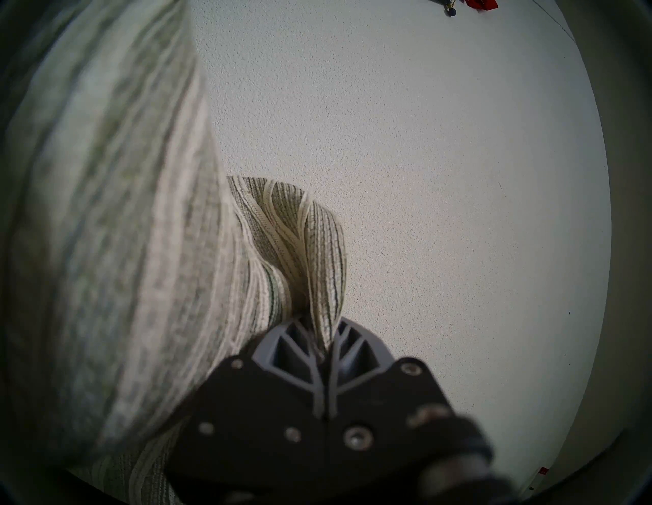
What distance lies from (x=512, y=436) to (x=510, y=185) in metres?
0.895

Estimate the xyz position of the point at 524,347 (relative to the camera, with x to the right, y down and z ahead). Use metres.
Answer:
(0.611, 0.302, 0.649)

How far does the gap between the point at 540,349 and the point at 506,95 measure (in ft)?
2.599

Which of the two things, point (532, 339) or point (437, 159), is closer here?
point (437, 159)

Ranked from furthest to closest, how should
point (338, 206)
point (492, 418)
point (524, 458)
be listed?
point (524, 458)
point (492, 418)
point (338, 206)

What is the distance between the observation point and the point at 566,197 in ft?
2.286

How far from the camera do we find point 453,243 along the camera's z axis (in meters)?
0.495

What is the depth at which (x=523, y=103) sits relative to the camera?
0.576 meters

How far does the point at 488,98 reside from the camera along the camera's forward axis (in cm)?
51.6

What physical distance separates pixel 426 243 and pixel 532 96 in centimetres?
63.5

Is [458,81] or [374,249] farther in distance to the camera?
[458,81]

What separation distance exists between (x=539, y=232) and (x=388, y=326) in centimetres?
56.8

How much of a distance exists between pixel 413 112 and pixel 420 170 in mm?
110

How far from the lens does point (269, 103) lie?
13.51 inches

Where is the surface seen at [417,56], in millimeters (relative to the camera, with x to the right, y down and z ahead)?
(188, -376, 434)

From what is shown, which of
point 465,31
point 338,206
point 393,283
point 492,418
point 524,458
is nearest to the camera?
point 338,206

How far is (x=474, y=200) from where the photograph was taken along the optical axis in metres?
0.512

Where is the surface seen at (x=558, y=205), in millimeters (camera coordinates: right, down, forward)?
(757, -134, 672)

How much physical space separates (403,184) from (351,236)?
0.139m

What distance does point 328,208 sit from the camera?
38.9 cm

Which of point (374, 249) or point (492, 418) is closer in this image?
point (374, 249)

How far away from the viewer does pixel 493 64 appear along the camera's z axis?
0.522 meters

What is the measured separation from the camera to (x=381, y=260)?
43.3cm
